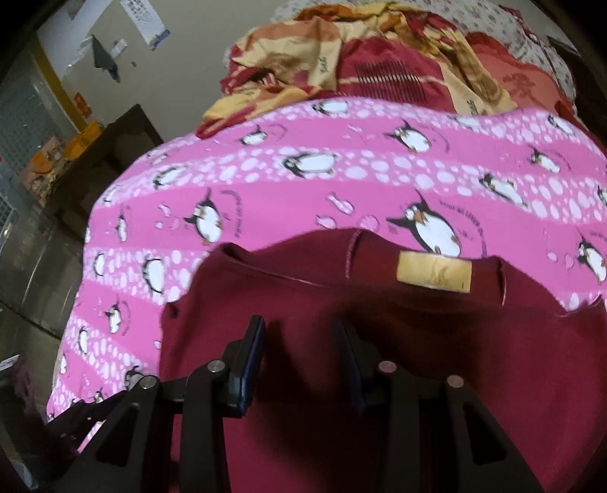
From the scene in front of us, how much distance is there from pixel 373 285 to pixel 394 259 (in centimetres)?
2.1

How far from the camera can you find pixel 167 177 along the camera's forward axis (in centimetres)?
25.7

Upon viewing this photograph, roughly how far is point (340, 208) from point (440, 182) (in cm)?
9.5

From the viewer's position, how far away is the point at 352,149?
214mm

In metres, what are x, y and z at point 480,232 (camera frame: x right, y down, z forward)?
(0.128, -0.020, 0.127)

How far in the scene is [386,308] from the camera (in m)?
0.112

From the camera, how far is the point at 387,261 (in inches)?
5.26

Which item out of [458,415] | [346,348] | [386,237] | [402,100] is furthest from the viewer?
[402,100]

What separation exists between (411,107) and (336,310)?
0.311 metres

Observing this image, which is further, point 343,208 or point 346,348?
point 343,208

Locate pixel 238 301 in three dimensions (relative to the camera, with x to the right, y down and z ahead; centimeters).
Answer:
(-4.1, 2.7, 15.1)

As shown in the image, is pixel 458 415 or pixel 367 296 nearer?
pixel 458 415

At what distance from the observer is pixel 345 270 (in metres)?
0.138

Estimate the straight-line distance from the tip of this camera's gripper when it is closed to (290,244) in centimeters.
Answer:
5.2

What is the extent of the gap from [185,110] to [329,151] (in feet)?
4.790

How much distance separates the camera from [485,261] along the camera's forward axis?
0.112 metres

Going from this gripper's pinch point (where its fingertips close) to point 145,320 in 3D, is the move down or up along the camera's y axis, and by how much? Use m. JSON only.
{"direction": "down", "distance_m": 0.036}

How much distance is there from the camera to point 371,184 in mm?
170

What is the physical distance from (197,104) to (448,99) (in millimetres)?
1342

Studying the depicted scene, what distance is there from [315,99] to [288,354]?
0.349 m

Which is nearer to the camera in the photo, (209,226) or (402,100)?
(209,226)

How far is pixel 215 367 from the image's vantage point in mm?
75

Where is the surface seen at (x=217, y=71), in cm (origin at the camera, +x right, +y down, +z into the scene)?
(-43.6, -101.8, 87.7)

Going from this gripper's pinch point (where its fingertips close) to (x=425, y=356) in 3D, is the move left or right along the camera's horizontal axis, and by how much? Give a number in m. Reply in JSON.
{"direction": "right", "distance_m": 0.061}

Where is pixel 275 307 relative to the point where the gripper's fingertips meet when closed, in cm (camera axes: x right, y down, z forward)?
(-1.6, -0.9, 0.9)

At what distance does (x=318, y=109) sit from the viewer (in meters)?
0.271

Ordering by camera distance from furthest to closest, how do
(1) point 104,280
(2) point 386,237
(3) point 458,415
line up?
(1) point 104,280
(2) point 386,237
(3) point 458,415
